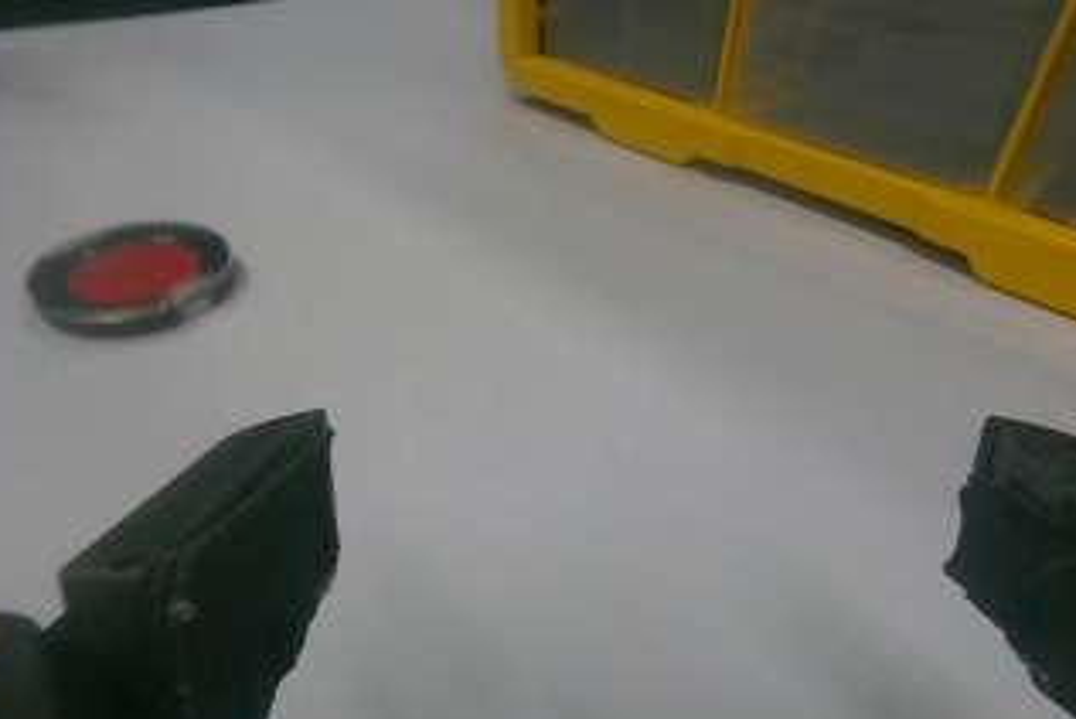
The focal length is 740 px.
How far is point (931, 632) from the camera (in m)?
0.159
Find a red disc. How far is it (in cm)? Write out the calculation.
Position in the image: (134, 270)
Opposite edges: (69, 274), (195, 274)
Apparent size = 195 - 69 = 126 px
Real size ≈ 4.1 cm
Distance from the camera = focal length * real size / apparent size = 740 * 4.1 / 126 = 24.1 cm
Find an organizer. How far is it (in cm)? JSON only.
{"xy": [1060, 131], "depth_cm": 24.5}
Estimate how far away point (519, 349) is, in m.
0.232
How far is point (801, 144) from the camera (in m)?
0.308
